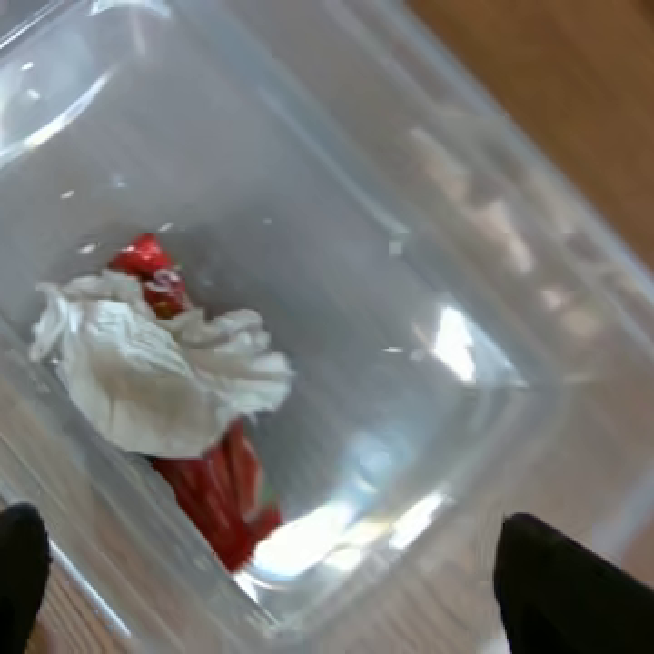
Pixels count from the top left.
Would the tissue at (153, 371) sit on the left once the photo is rotated through 180 degrees?
no
If this photo were rotated 180 degrees, would the tissue at (153, 371) end up left of centre?
no
If the camera had to face the red wrapper at (218, 500) squarely, which way would it rotate, right or left?
left
